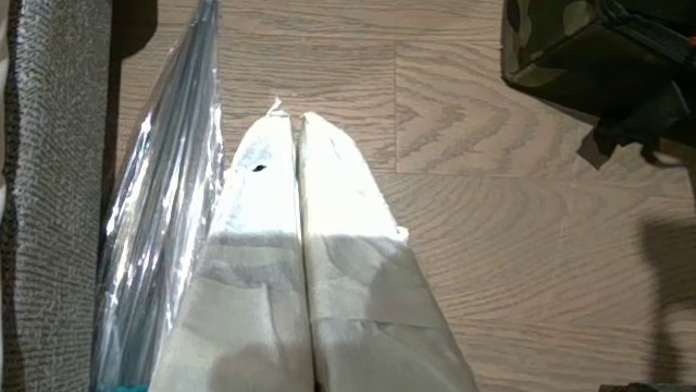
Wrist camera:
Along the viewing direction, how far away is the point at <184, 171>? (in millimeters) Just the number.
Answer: 633
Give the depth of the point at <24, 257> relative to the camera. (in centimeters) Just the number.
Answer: 33.9
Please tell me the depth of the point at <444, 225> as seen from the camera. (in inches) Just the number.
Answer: 27.3
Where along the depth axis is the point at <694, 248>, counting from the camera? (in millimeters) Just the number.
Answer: 725
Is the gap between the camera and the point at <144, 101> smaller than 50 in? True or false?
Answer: true
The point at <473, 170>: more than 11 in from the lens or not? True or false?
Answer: true
